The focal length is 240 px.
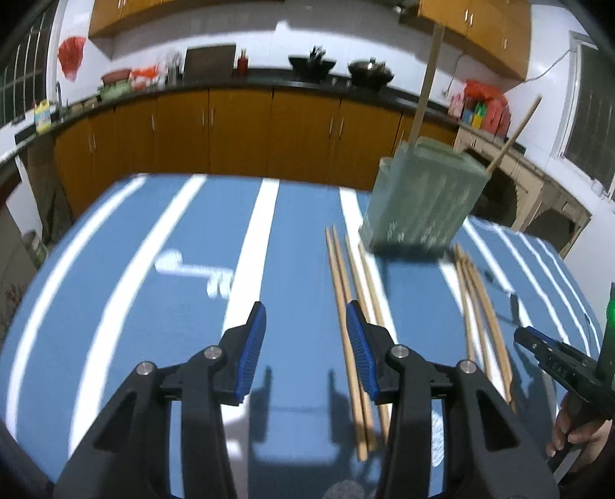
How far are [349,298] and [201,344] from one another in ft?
0.478

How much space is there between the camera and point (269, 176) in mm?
1440

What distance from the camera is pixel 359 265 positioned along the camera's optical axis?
270 mm

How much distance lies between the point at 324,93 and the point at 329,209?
108.1 cm

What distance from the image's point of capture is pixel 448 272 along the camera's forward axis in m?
0.283

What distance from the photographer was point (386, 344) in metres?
0.082

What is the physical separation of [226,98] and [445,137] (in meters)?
1.343

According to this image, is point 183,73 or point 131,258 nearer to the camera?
point 131,258

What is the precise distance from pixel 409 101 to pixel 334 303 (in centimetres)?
195.8

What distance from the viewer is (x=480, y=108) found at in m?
1.291

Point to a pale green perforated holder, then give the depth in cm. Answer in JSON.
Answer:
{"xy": [422, 200], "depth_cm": 23.1}

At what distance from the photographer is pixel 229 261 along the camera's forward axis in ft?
0.808

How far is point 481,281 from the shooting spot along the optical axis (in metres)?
0.278

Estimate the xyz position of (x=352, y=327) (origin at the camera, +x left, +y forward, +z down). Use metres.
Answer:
(-0.021, 0.104, 0.036)

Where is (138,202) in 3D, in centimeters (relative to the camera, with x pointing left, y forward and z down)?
(26.8, 30.3, -7.6)

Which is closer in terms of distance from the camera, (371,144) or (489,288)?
(489,288)

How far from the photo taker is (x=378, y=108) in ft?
3.681

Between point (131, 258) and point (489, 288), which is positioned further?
point (489, 288)
